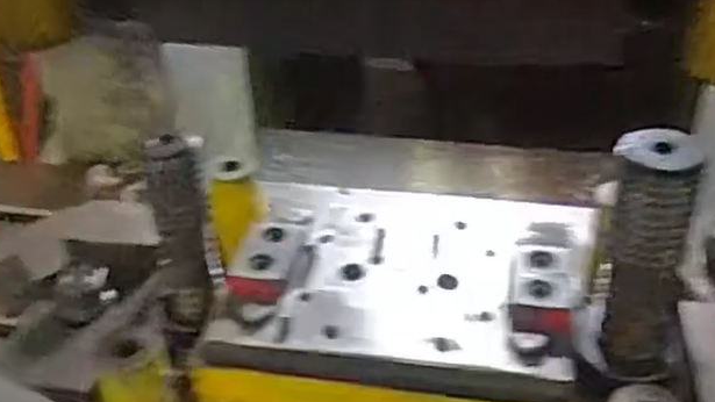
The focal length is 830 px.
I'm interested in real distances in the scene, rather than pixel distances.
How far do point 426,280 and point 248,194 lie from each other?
0.19 metres

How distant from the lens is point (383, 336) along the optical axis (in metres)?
0.52

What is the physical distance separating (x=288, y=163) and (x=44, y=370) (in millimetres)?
930

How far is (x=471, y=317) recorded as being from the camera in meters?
0.53

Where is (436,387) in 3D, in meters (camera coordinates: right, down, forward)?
(0.049, 0.116, 0.521)

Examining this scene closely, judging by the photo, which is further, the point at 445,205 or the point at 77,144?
the point at 77,144

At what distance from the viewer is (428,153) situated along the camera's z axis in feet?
4.81

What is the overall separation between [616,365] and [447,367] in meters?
0.12

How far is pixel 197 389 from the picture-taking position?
0.52 meters

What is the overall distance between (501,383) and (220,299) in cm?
21.1

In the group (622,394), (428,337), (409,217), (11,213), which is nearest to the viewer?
(622,394)

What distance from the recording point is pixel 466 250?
577 mm

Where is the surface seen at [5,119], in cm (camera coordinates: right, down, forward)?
(-54.3, -12.6, 128.4)

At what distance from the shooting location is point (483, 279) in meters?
0.55

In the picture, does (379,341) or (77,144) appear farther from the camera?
(77,144)

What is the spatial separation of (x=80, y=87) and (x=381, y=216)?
0.60 metres

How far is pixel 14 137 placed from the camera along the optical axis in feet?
4.27

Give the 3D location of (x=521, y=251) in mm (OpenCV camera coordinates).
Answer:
(111, 34, 563)

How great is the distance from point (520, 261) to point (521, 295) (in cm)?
2.9

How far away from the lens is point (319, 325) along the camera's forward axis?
0.52 m

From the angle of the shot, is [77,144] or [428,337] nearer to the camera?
[428,337]

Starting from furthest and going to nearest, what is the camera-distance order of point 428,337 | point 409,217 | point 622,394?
point 409,217, point 428,337, point 622,394

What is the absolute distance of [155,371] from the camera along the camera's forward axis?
51.5cm
